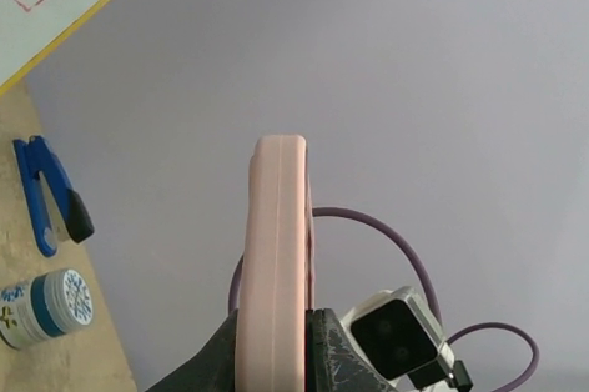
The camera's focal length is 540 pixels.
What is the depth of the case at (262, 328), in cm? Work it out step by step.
Physical size ≈ 1.2 cm
Opposite edges: (236, 328), (305, 328)
Apparent size = 305 − 236 = 69 px
Distance from the camera = focal length × physical size ÷ apparent size = 540 × 1.2 ÷ 69 = 9.4 cm
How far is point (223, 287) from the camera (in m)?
0.835
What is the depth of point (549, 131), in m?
0.837
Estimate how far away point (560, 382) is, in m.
0.873
